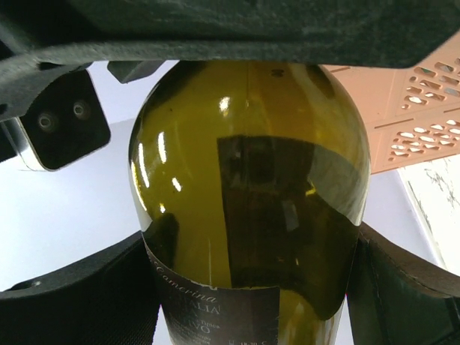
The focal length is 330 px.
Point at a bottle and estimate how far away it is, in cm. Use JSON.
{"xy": [249, 146], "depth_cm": 7.5}
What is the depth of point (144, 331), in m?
0.108
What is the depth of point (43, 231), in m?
0.687
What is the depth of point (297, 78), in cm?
7.9
